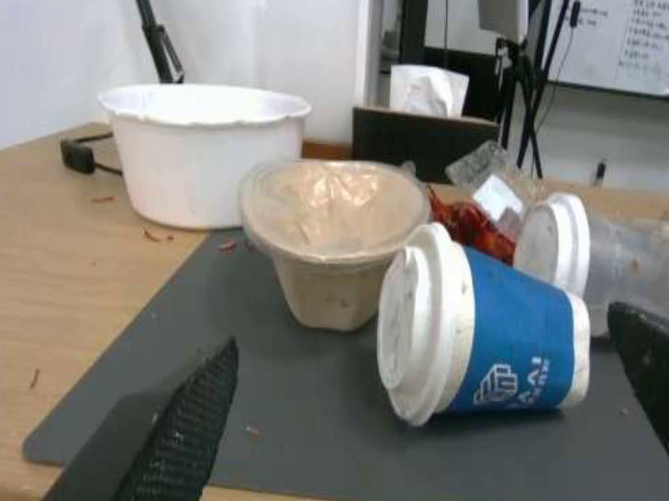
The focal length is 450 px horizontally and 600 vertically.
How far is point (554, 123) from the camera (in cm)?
274.3
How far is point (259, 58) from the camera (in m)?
0.747
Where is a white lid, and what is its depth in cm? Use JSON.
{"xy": [552, 250], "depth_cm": 32.8}
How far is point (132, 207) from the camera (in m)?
0.513
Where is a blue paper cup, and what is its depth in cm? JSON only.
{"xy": [475, 338], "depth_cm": 23.6}
